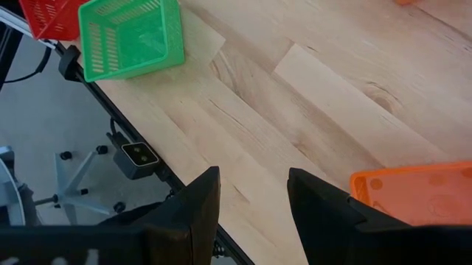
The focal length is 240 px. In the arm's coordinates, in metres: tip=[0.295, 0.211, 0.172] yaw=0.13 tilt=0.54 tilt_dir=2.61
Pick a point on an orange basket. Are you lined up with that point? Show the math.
Orange basket: at (413, 193)
Where the gripper would land: (310, 145)
Gap right in the image ≈ 0.100 m
Gap up in the image ≈ -0.045 m
Image right, in the arm's axes = (cos(yaw), sin(yaw)) = (cos(0.13), sin(0.13)) = (0.992, 0.130)
Image up, in the arm's axes = (-sin(yaw), cos(yaw)) = (-0.130, 0.992)
Move = gap right × image right + gap up × image up = 0.100 × (0.992, 0.130) + (-0.045) × (-0.130, 0.992) = (0.105, -0.032) m
New position = tip + move = (0.295, 0.211) + (0.105, -0.032) = (0.400, 0.179) m
Length of the move = √(0.105² + (-0.032)²) = 0.110 m
Lined up (within 0.02 m)? 0.110 ≥ 0.02, so no
